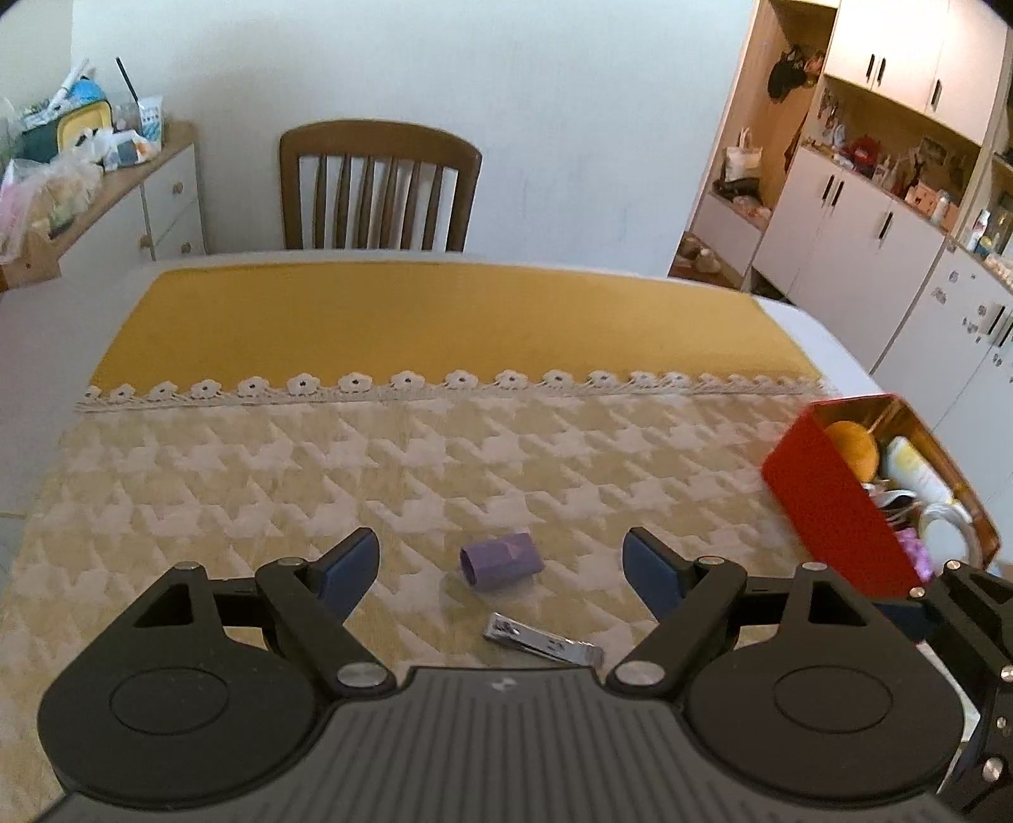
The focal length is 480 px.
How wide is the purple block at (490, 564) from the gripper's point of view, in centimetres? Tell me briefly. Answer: The purple block at (490, 564) is roughly 2.3 centimetres across.
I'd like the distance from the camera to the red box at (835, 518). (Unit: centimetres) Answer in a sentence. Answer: The range from the camera to the red box at (835, 518) is 24.0 centimetres.
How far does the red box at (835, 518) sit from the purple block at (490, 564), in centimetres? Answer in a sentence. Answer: Measured point to point, the purple block at (490, 564) and the red box at (835, 518) are 21.7 centimetres apart.
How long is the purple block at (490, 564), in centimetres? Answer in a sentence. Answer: Tip to tip, the purple block at (490, 564) measures about 3.7 centimetres.
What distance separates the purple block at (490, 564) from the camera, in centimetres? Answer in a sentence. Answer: Seen from the camera, the purple block at (490, 564) lies at a depth of 21.0 centimetres.
